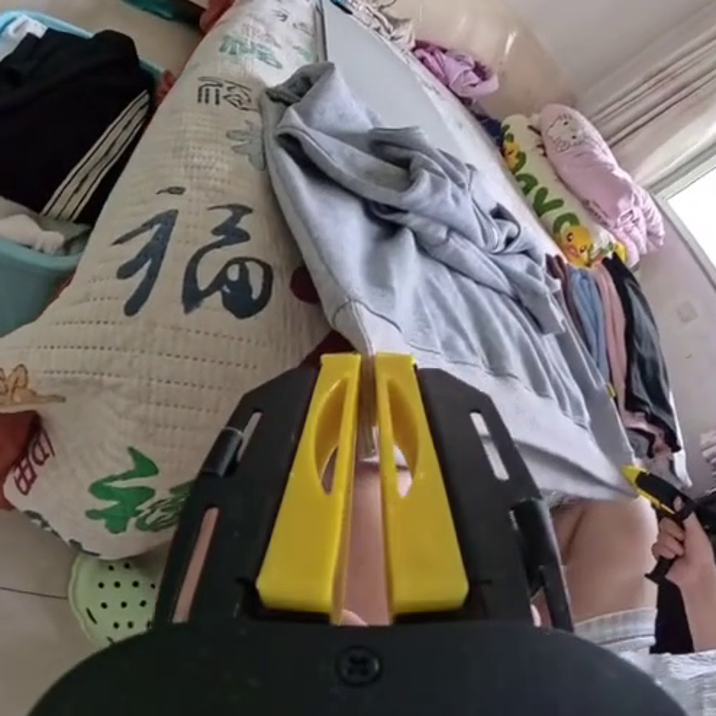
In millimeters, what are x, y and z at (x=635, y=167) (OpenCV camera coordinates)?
(1748, -1191, 2022)

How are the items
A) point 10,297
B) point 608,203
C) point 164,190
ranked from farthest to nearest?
point 608,203
point 10,297
point 164,190

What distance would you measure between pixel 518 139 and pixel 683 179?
129.8cm

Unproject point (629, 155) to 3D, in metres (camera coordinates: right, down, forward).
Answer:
(1.744, -1.288, 2.053)

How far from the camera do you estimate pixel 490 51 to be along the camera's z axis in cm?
210.6

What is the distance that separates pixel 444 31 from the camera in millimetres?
1973

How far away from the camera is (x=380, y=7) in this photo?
1626 mm

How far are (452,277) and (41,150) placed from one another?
0.61 metres

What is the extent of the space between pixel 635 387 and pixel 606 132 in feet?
7.81

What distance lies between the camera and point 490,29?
1998 millimetres

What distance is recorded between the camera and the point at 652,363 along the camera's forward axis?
0.79 meters

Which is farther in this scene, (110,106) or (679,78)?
(679,78)

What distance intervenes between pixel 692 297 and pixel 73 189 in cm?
264.3

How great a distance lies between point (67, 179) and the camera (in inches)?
18.32

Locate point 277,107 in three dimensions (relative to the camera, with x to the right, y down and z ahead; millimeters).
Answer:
(-96, -291, 417)

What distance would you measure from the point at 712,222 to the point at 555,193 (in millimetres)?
1297

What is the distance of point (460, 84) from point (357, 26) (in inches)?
40.76

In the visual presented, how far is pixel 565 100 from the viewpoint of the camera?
7.946 ft

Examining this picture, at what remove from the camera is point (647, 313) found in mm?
858

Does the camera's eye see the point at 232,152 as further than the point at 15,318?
No

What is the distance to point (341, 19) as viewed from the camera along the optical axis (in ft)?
3.71

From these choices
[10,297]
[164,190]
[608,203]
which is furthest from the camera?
[608,203]

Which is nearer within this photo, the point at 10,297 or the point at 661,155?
the point at 10,297
